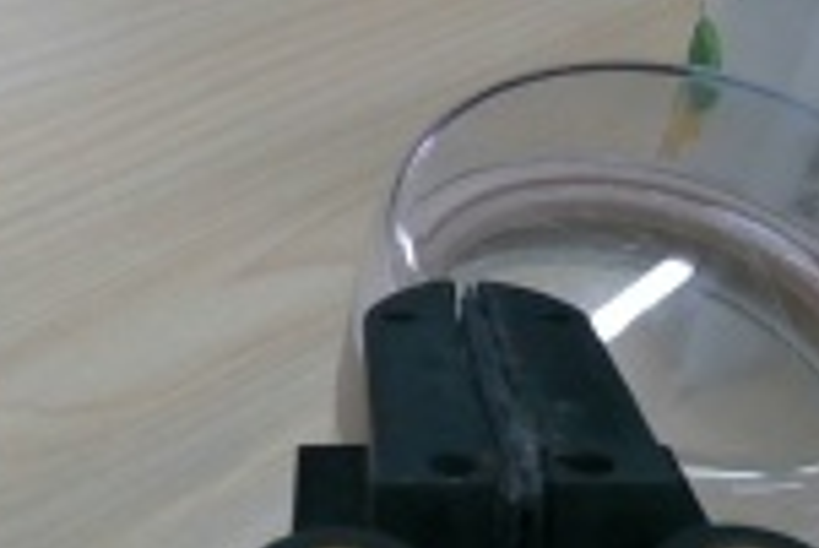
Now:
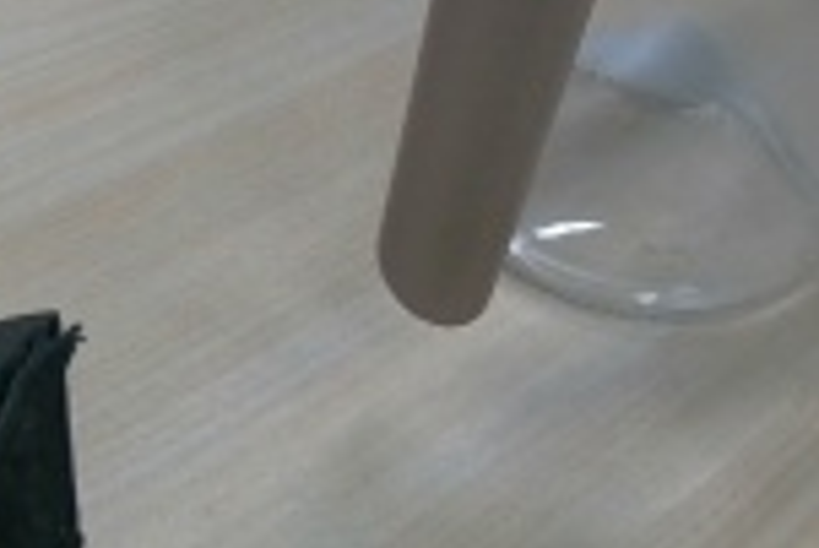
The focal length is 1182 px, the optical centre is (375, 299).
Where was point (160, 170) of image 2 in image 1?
out of view
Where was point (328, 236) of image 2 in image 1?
out of view
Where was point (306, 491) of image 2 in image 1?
out of view
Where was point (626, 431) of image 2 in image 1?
out of view
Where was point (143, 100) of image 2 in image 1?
out of view
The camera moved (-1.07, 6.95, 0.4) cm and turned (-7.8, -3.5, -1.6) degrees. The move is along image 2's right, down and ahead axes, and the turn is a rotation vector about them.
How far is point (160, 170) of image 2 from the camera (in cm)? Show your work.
In image 1: out of view, so can't triangulate
Depth ≈ 20.4 cm
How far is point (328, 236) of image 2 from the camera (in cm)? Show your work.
In image 1: out of view, so can't triangulate
Depth ≈ 19.8 cm
